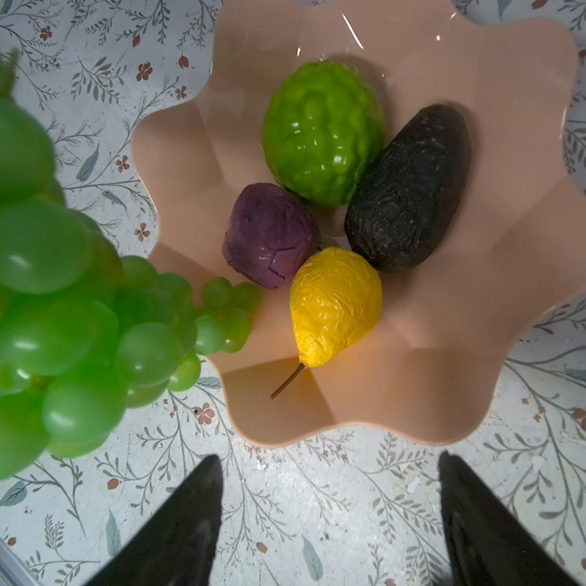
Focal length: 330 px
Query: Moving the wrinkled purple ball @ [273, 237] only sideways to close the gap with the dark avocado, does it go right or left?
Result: right
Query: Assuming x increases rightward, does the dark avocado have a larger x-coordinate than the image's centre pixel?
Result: yes
